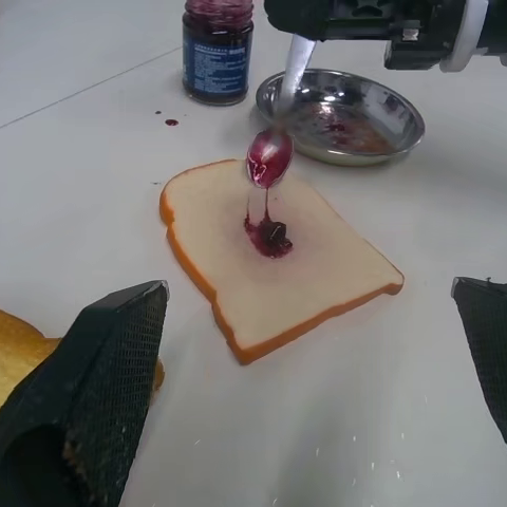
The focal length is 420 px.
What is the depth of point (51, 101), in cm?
33.6
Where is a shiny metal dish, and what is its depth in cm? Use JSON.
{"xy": [346, 120], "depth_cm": 37.2}
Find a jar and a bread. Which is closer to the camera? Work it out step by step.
Jar: pixel (218, 29), depth ≈ 31.7 cm
Bread: pixel (267, 300), depth ≈ 22.0 cm
Comparison: 22.0 < 31.7
Closer: bread
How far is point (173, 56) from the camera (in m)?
0.421
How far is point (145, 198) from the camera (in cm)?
27.6
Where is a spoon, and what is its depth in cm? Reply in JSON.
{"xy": [271, 148], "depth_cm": 20.6}
